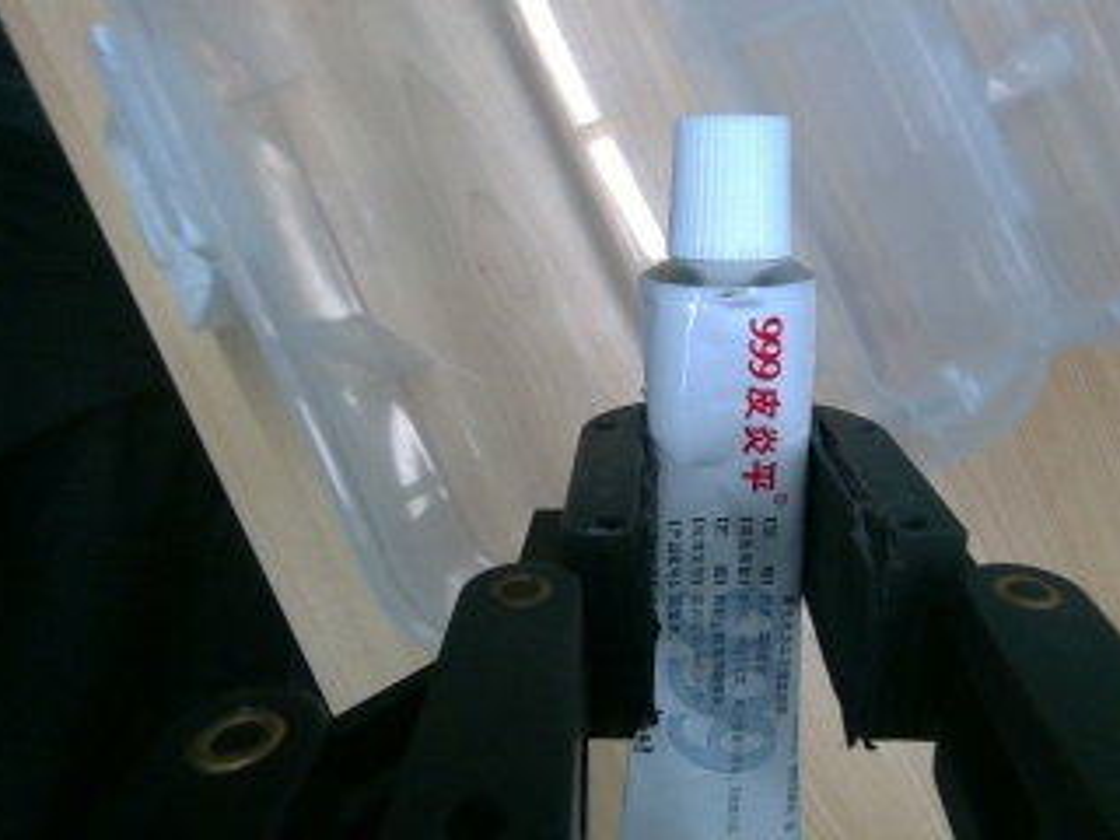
Query: The white cap at (729, 155) narrower than 1.3 inches? (Y/N)
Result: Y
Query: In which direction, left or right, would the white squeeze tube at (729, 292) need to slide to be horizontally centred in this wrist-camera image?
Result: left
Query: From the white squeeze tube at (729, 292), which vertical direction in the image leads to the white cap at (729, 155)? Say up or down.
Result: up
